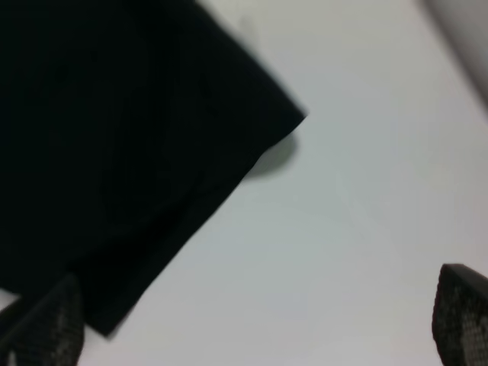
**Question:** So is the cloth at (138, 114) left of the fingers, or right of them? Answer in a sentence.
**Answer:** In this image, the cloth at (138, 114) sits on the gripper's left.

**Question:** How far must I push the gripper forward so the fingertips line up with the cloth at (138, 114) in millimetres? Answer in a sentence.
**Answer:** The cloth at (138, 114) lies ahead of the gripper tips, along the gripper axis, by 189 mm.

